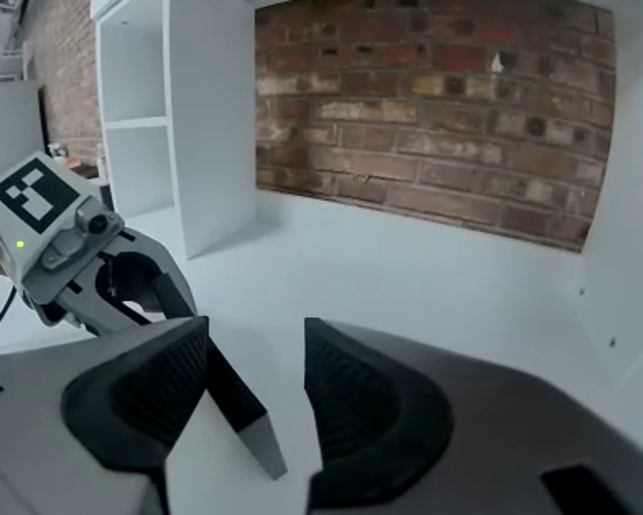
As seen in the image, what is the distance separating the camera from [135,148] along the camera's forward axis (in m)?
0.450

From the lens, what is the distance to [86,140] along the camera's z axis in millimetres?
935

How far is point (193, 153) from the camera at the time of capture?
0.348 meters

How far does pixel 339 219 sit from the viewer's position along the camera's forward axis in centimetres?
52.9

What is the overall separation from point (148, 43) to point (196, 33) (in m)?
0.279

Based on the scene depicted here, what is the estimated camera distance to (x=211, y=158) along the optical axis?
391mm

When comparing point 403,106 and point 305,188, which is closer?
point 403,106

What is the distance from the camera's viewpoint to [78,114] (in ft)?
2.848

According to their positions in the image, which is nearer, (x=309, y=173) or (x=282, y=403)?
(x=282, y=403)

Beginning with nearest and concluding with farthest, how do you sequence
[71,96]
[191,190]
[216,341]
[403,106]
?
[216,341] < [191,190] < [403,106] < [71,96]

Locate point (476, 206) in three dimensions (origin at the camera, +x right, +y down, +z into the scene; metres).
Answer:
(0.331, -0.093, 0.507)

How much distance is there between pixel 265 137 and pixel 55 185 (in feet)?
1.772

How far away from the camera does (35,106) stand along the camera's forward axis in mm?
959

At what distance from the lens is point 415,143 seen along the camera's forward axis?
486mm

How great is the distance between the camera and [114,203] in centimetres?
46.4

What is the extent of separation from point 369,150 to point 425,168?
0.410 feet

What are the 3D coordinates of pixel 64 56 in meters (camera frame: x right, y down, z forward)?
(-1.604, -1.231, 0.696)

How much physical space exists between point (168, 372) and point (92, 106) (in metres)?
1.568

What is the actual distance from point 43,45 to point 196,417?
2847 mm

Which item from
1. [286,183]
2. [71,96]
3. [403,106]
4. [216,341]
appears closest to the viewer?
[216,341]

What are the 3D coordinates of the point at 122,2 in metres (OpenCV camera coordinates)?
(-0.339, -0.454, 0.201)

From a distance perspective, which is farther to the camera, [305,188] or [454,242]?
[305,188]

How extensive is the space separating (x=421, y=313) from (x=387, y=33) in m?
0.520
